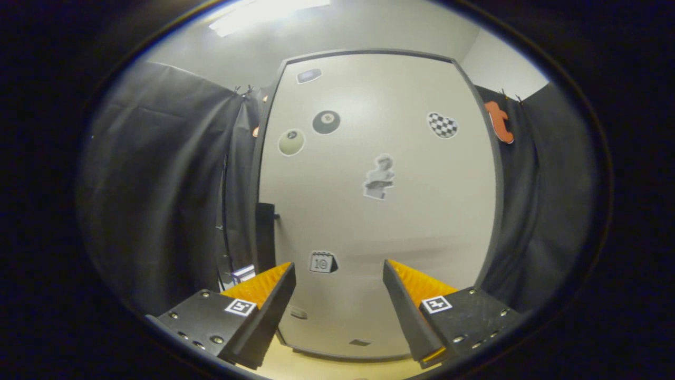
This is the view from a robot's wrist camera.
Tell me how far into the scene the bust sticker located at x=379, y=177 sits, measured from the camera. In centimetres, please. Approximately 21.6 centimetres.
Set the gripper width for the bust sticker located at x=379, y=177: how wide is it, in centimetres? roughly 3.6 centimetres
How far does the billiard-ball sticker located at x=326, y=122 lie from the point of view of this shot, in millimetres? Maybe 243 millimetres.
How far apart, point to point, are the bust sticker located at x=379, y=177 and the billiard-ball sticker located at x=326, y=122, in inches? Close to 5.1 inches.
